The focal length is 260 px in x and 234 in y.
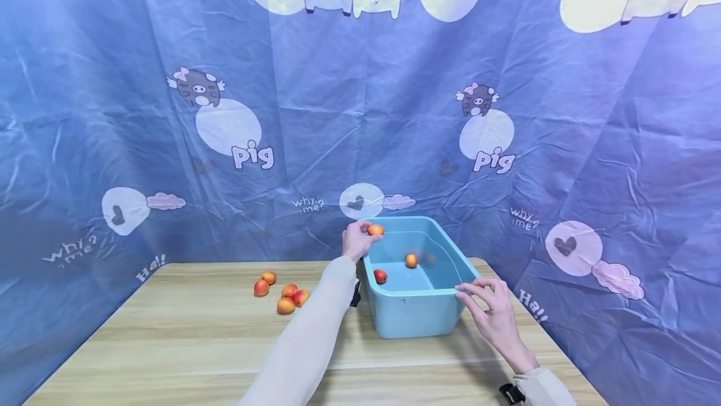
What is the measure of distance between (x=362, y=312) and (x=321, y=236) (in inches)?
10.33

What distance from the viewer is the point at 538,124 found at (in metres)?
0.62

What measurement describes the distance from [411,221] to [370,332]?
33.8cm

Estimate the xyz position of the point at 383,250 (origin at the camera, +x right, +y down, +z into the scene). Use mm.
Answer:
(85, 154, 773)

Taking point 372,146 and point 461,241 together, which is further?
point 461,241

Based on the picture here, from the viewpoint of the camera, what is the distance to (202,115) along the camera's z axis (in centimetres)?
56.6

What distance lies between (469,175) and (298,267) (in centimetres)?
57.5

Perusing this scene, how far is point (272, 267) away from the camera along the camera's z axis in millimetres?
757

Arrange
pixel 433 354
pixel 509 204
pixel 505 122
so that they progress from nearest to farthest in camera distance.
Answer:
1. pixel 433 354
2. pixel 505 122
3. pixel 509 204

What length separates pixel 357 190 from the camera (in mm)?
711

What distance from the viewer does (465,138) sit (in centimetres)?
65.2

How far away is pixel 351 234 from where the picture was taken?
577mm

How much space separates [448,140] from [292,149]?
1.265 feet

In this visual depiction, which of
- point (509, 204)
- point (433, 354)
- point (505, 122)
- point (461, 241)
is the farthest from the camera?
point (461, 241)

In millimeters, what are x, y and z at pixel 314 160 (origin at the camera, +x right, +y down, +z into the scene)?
(-98, -117, 643)

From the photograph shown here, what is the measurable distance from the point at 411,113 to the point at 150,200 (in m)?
0.69

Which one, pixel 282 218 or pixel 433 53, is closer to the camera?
pixel 433 53

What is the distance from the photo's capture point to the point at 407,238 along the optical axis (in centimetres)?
76.0

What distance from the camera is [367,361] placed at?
51.8 centimetres

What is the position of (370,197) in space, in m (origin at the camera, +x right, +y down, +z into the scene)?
(0.042, -0.018, 0.724)

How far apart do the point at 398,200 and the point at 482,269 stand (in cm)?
36.8

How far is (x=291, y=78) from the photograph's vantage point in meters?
0.55

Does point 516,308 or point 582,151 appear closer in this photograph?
point 582,151
